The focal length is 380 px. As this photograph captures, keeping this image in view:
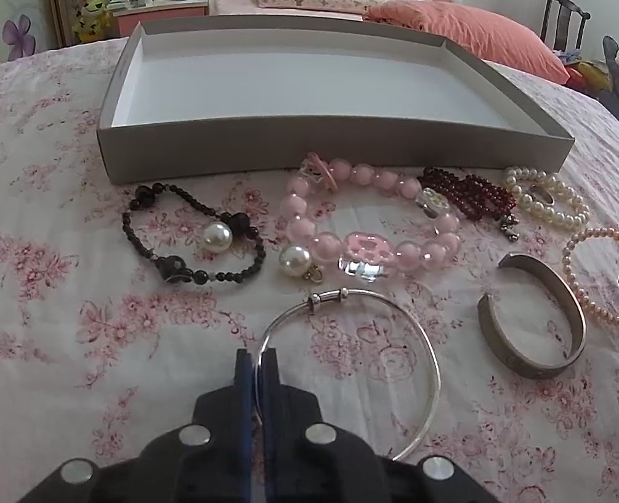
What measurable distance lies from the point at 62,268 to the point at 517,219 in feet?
0.814

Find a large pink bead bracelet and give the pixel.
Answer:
(380, 235)

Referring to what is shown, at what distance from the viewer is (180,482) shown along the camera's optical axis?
0.061 meters

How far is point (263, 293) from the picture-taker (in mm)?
148

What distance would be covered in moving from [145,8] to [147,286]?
1.893 metres

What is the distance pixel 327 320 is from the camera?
0.475ft

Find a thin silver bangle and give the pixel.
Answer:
(427, 359)

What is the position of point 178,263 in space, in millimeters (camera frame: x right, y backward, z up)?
(-52, -144, -5)

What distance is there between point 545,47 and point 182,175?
61.12 inches

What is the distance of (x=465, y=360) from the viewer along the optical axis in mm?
141

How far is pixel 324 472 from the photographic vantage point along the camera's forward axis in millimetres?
71

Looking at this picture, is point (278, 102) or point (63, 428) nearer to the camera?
point (63, 428)

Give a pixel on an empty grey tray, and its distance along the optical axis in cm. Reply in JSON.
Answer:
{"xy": [318, 143], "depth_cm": 19.0}

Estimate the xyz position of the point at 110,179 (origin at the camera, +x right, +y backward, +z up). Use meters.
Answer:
(-0.100, -0.172, 0.038)

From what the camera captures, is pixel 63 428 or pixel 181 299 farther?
pixel 181 299

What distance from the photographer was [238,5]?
145.6cm

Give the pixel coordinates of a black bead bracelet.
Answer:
[158,235]

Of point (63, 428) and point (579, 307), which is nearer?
point (63, 428)

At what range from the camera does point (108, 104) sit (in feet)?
0.570

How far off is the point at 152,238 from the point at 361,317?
3.79 inches

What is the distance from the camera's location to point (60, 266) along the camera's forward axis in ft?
0.458
